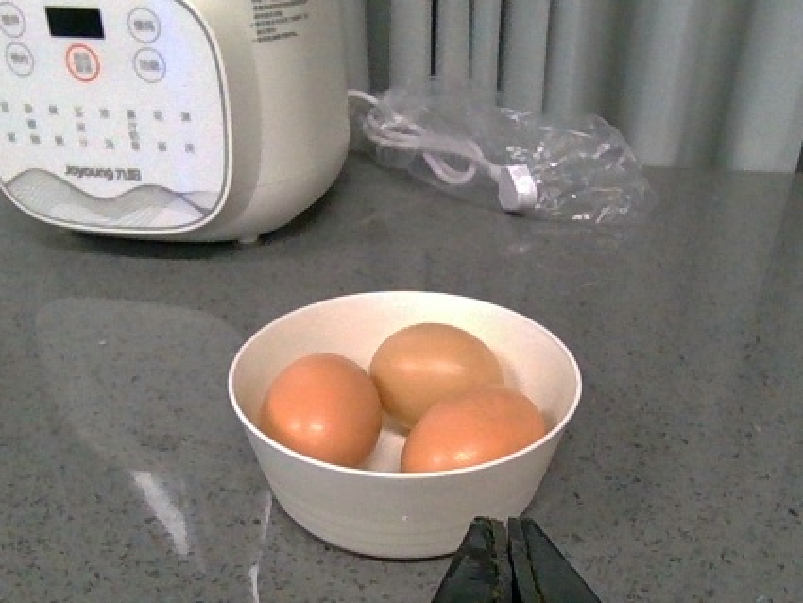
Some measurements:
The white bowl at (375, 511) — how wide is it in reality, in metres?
0.107 metres

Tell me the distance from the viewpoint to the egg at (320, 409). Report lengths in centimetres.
25.0 centimetres

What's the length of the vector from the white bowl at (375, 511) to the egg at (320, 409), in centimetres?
4.6 centimetres

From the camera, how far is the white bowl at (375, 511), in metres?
0.220 metres

